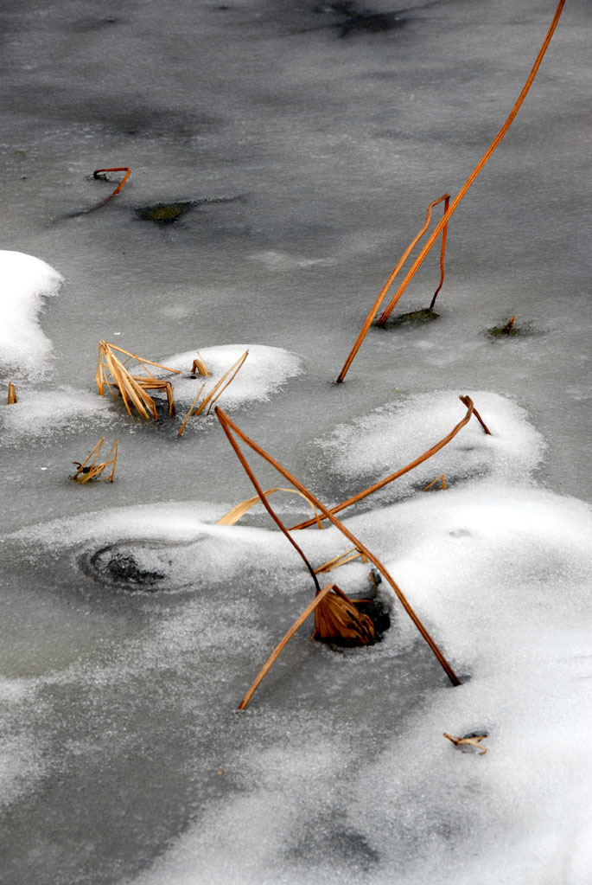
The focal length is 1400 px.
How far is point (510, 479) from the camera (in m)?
1.908
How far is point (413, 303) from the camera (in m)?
2.386
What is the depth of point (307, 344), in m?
2.264
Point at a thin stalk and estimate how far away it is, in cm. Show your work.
Pixel: (408, 465)
Edge pixels: (289, 529), (477, 414)
Size in pixels = √((477 − 289)² + (529 − 414)²) = 220 px
Actual size ≈ 26.0 cm
Depth = focal length × actual size / size in pixels = 1400 × 26.0 / 220 = 165.5 cm
